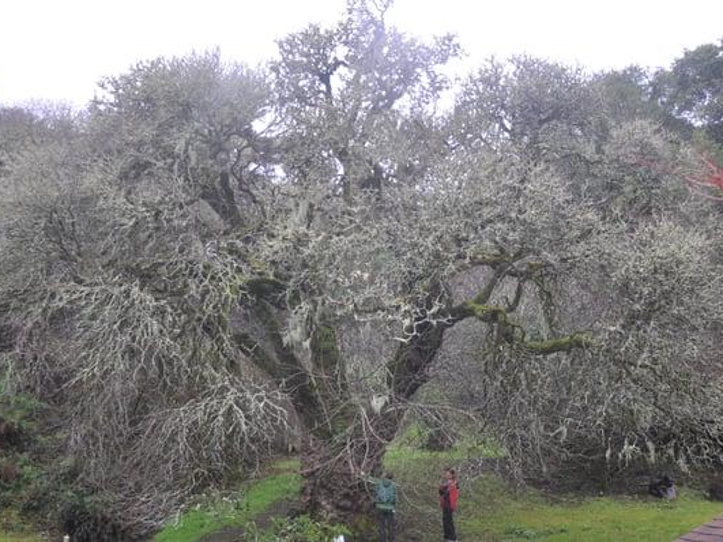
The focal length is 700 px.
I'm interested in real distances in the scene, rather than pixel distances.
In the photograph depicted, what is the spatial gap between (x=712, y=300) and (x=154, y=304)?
9.50 m

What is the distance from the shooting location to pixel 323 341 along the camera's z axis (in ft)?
42.3

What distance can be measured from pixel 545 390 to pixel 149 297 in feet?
22.1

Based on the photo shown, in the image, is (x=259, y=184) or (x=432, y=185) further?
(x=259, y=184)

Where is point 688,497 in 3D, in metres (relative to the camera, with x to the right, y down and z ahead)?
(8.50, 5.90, 18.49)

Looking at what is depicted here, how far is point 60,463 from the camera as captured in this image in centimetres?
1757

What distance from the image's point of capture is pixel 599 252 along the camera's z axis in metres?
11.3

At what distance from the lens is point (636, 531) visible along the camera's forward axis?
1418 cm

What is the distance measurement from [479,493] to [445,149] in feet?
29.9

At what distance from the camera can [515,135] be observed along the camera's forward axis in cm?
1557

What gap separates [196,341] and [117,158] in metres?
4.74

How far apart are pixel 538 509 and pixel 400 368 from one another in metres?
6.66

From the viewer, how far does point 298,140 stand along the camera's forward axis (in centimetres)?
1441

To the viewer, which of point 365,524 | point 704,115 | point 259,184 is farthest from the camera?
point 704,115

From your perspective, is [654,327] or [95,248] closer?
[654,327]

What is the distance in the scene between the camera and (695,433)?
1456 centimetres

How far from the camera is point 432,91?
15.5 meters

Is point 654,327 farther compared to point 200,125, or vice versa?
point 200,125

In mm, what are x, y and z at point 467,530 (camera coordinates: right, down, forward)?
(2209, 5399, 14689)

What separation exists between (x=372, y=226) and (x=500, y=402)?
141 inches

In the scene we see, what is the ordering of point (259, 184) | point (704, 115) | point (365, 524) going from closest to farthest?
point (365, 524), point (259, 184), point (704, 115)

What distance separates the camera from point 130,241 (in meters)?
13.0

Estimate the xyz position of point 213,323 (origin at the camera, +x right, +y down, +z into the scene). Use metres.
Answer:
(-2.48, 0.87, 11.69)
